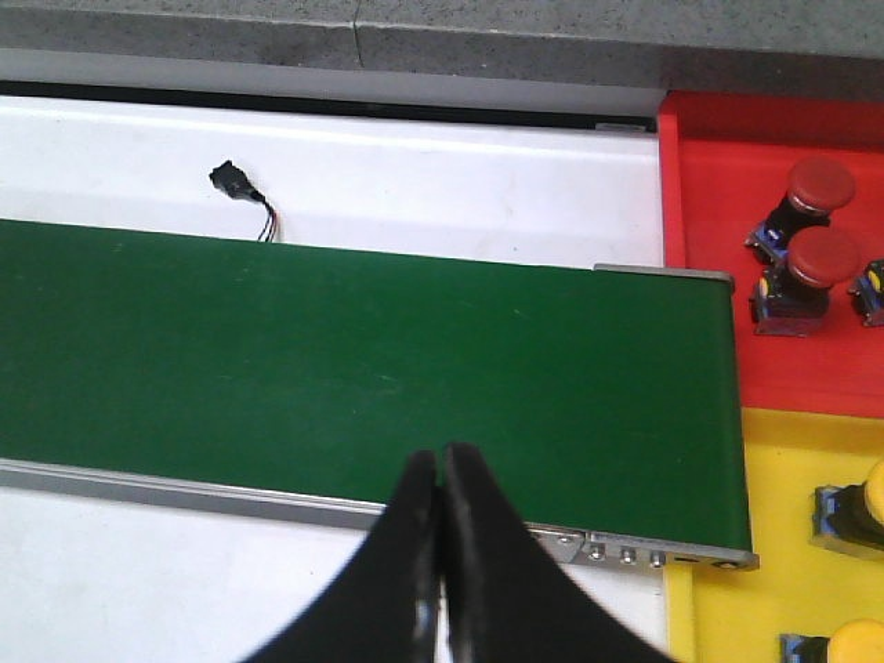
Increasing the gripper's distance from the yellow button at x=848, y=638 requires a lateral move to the left.
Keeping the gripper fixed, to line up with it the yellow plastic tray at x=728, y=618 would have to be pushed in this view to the left.
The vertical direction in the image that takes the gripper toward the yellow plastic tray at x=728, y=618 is down.
